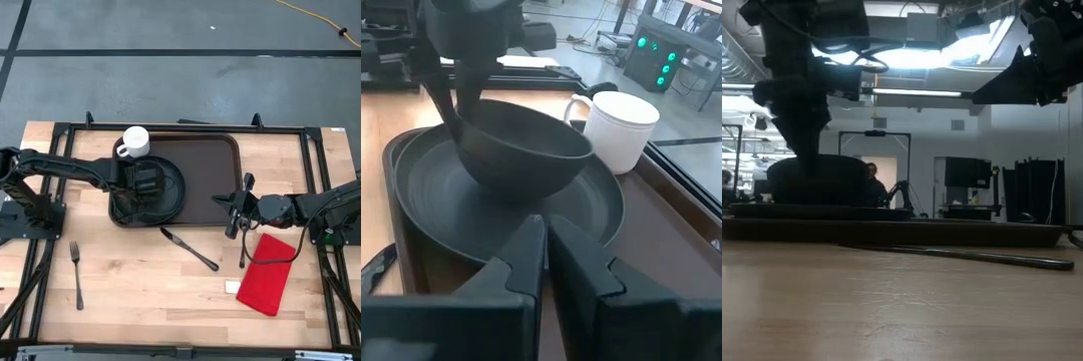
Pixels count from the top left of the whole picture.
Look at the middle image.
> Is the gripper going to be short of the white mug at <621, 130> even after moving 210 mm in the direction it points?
Yes
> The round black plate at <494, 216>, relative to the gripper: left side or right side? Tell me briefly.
From what I can see, left.
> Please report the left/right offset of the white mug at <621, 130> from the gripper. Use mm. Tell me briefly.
Something like 122 mm right.
